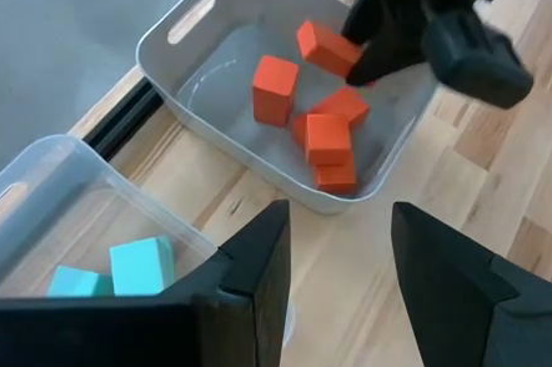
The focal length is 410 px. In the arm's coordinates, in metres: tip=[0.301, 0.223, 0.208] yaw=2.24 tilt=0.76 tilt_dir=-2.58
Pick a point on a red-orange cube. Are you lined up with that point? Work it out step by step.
Red-orange cube: pixel (272, 80)
Going straight down, the gripper lands at: (302, 289)
Offset right in the image ≈ -0.028 m
Offset up in the image ≈ 0.143 m
Image right, in the arm's axes = (cos(yaw), sin(yaw)) = (cos(2.24), sin(2.24)) = (-0.620, 0.784)
Image up, in the arm's axes = (-sin(yaw), cos(yaw)) = (-0.784, -0.620)
Move = offset right × image right + offset up × image up = -0.028 × (-0.620, 0.784) + 0.143 × (-0.784, -0.620) = (-0.095, -0.111) m
New position = tip + move = (0.301, 0.223) + (-0.095, -0.111) = (0.206, 0.112) m
Length of the move = √((-0.095)² + (-0.111)²) = 0.146 m
Lined up (within 0.02 m)? 0.146 ≥ 0.02, so no
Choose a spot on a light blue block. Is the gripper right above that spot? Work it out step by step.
Light blue block: pixel (142, 260)
Going straight down, the gripper lands at: (302, 289)
Offset right in the image ≈ -0.105 m
Offset up in the image ≈ 0.013 m
Image right, in the arm's axes = (cos(yaw), sin(yaw)) = (cos(2.24), sin(2.24)) = (-0.620, 0.784)
Image up, in the arm's axes = (-sin(yaw), cos(yaw)) = (-0.784, -0.620)
Move = offset right × image right + offset up × image up = -0.105 × (-0.620, 0.784) + 0.013 × (-0.784, -0.620) = (0.055, -0.090) m
New position = tip + move = (0.301, 0.223) + (0.055, -0.090) = (0.356, 0.133) m
Length of the move = √(0.055² + (-0.090)²) = 0.105 m
Lined up (within 0.02 m)? 0.105 ≥ 0.02, so no
